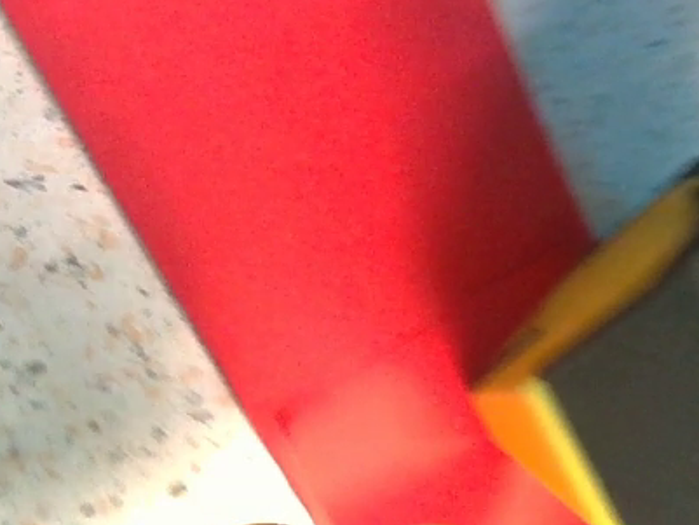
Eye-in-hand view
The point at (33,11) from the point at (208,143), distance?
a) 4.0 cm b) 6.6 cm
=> a
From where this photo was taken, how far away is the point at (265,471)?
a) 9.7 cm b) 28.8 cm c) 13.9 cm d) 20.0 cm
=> c
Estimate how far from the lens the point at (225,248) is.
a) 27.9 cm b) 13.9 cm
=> b
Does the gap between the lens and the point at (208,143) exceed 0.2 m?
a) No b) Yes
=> a
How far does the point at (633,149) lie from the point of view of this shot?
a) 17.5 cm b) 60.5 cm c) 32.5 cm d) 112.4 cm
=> a
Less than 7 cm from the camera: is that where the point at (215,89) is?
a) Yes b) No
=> b
